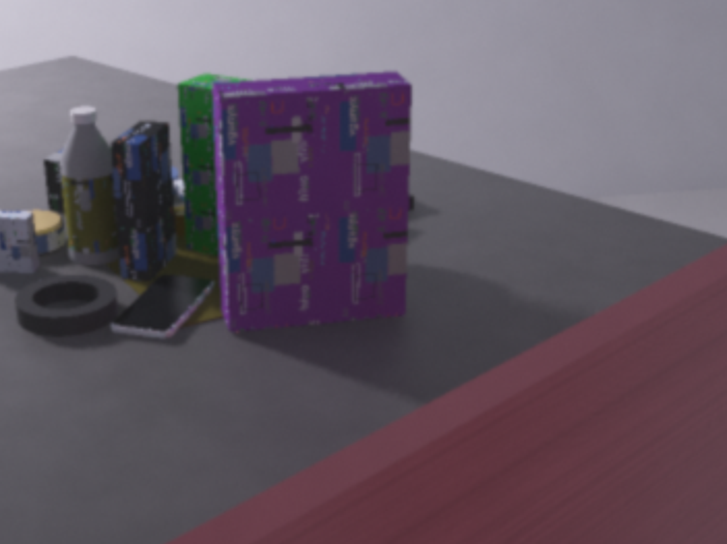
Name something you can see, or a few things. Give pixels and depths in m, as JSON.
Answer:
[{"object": "box", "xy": [143, 199], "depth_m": 1.359}, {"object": "bottle", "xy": [90, 193], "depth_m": 1.409}, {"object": "phone", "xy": [162, 307], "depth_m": 1.316}]

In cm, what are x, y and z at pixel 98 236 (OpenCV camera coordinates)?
(-32.6, -4.4, 143.4)

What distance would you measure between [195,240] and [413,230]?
0.290 m

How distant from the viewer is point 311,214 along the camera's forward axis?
4.090ft

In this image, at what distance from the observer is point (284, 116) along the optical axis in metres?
1.198

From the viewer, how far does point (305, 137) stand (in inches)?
47.70

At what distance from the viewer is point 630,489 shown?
0.593 m

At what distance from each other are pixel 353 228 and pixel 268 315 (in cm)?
13.3

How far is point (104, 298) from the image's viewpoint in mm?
1304

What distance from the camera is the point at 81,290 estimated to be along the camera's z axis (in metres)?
1.350

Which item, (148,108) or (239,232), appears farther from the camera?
(148,108)

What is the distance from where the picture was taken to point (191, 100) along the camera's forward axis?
1.408 m

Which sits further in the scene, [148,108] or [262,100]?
[148,108]

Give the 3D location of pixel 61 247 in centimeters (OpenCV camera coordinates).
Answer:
(-38.9, -3.3, 149.8)

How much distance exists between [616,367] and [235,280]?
0.755 meters

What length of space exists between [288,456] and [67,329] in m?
0.347

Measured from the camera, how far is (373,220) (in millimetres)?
1267
